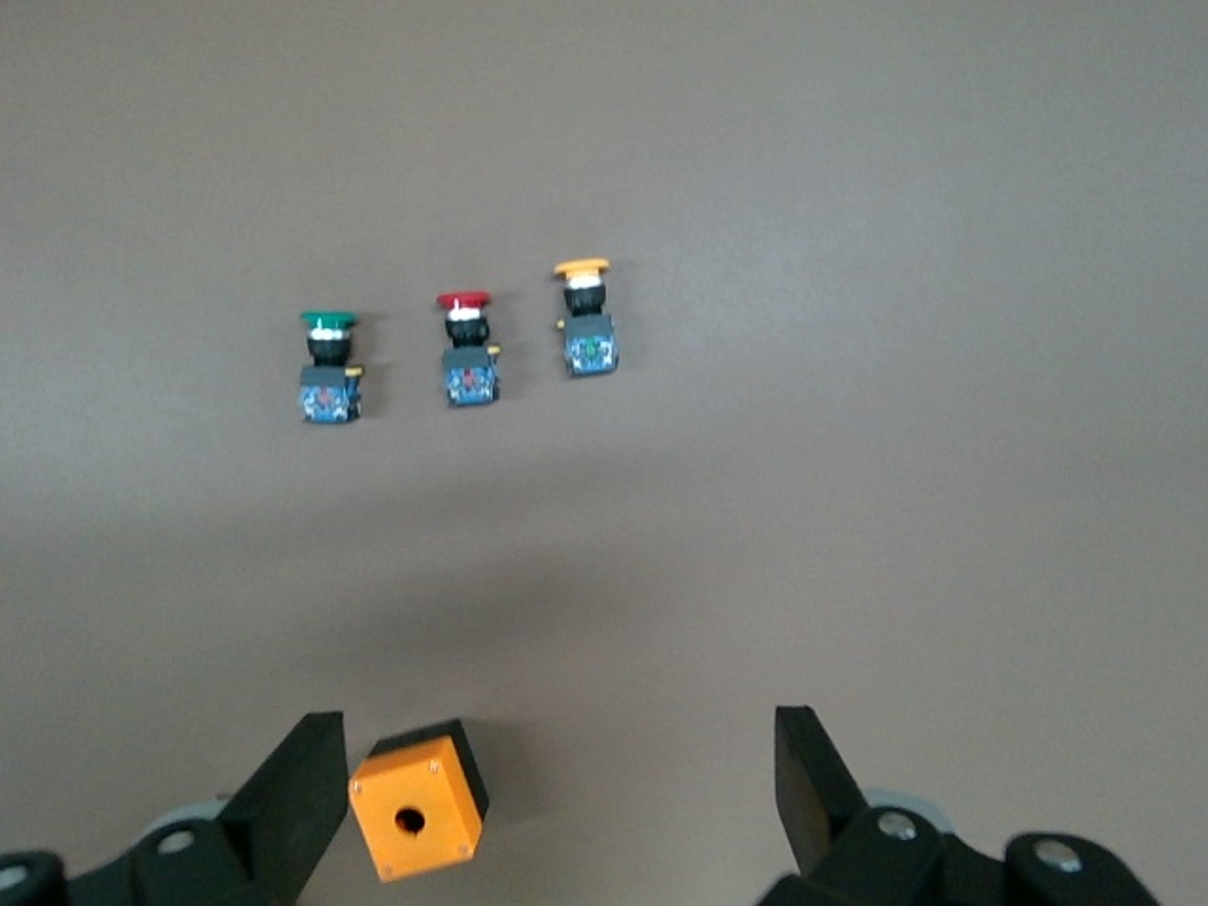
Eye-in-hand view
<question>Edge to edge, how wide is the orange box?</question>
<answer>About 9.2 cm</answer>
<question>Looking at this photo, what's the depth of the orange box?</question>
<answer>About 51.3 cm</answer>
